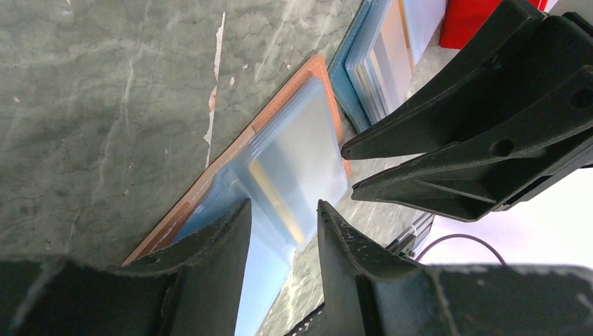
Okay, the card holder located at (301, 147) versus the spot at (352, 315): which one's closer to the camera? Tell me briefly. Should be the spot at (352, 315).
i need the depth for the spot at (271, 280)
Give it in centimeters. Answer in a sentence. It's about 18.2 centimetres away.
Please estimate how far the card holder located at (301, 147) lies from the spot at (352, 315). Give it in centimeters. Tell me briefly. roughly 11.3 centimetres
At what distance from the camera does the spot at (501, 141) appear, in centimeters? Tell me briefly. Maybe 14.2 centimetres.
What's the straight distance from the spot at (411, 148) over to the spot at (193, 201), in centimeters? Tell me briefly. Looks like 14.4 centimetres.
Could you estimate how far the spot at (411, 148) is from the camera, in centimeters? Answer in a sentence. I'd say 20.1 centimetres.
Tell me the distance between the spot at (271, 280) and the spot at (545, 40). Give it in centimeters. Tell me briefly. Approximately 19.0 centimetres.
